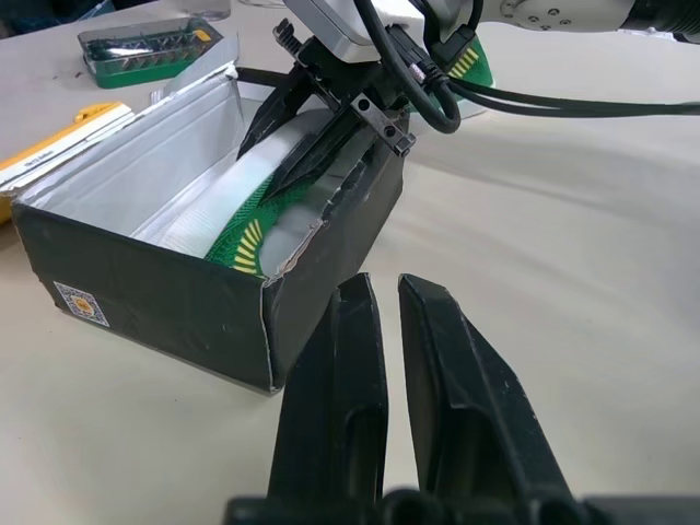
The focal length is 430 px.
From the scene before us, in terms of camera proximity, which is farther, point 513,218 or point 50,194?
point 513,218

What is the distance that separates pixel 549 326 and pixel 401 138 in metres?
0.125

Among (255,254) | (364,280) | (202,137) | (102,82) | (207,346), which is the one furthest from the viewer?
(102,82)

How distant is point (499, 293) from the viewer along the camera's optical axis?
23.9 cm

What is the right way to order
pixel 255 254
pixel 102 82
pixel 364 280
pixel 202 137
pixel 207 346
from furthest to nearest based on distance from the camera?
pixel 102 82
pixel 202 137
pixel 255 254
pixel 207 346
pixel 364 280

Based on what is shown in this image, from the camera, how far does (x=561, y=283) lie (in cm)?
24.5

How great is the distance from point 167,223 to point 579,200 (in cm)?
27.8

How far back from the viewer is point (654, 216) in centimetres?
29.2

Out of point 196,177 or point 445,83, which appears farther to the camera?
point 196,177

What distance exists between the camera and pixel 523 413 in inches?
2.43

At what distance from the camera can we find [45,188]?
19.4cm

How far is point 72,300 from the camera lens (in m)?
0.203

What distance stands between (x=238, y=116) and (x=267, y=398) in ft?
0.672

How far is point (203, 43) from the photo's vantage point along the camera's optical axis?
1.503ft

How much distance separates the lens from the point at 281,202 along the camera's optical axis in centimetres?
24.6

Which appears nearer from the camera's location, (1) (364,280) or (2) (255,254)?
(1) (364,280)

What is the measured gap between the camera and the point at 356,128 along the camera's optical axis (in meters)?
0.232

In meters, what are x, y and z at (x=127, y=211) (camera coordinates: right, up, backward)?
(-0.125, 0.030, -0.242)

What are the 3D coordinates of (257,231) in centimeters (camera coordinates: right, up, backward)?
(-4.9, 1.8, -23.1)

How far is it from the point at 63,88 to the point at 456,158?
0.388m

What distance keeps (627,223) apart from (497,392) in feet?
0.921

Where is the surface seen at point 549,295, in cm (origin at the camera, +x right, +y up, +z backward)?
(11.2, -1.7, -23.8)

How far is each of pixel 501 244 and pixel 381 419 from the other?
0.749 ft
